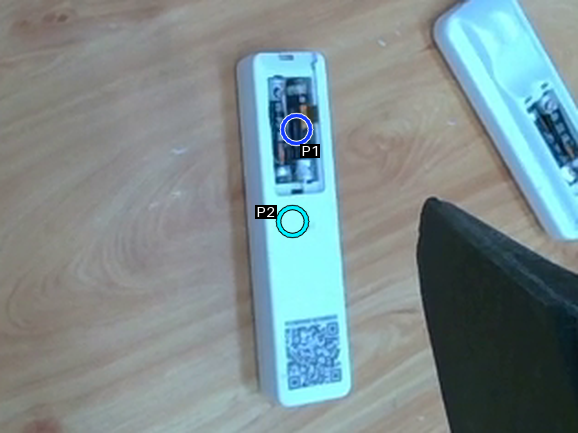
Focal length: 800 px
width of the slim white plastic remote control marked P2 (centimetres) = 4
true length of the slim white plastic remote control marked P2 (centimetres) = 15
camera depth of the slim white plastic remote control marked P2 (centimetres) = 33
